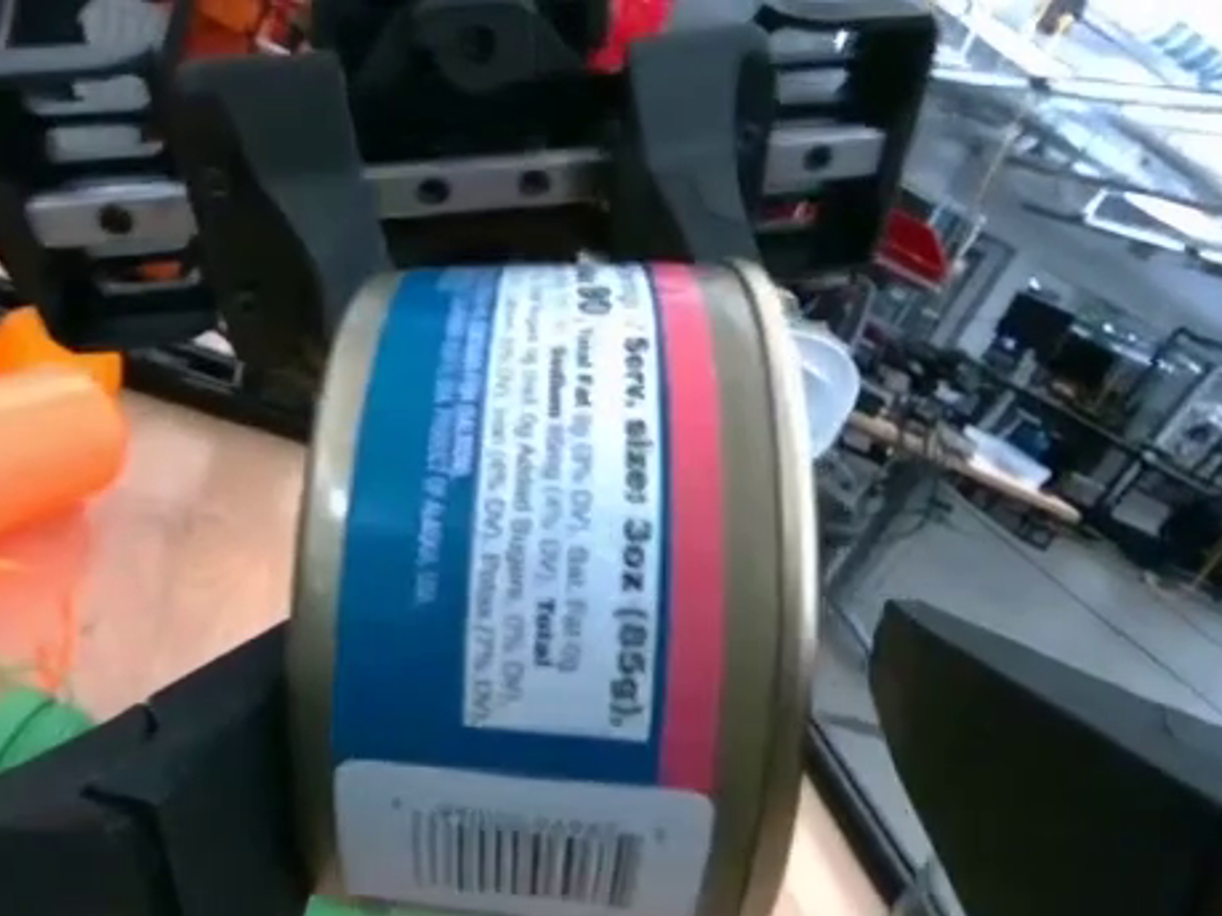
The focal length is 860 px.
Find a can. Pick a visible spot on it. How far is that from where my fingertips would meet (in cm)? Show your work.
Where the fingertips would meet: at (614, 629), depth ≈ 10.9 cm
Can: at (552, 648), depth ≈ 7.5 cm
Ahead = object depth - fingertip depth = 7.5 - 10.9 = -3.4 cm
Right of the fingertips ≈ -0.9 cm
Down from the fingertips ≈ -0.4 cm
Total distance = sqrt(ahead^2 + right^2 + down^2) = sqrt((-3.4)^2 + (-0.9)^2 + (-0.4)^2) = 3.5 cm
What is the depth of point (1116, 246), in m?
5.080
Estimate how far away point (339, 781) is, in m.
0.078
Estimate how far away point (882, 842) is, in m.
0.492
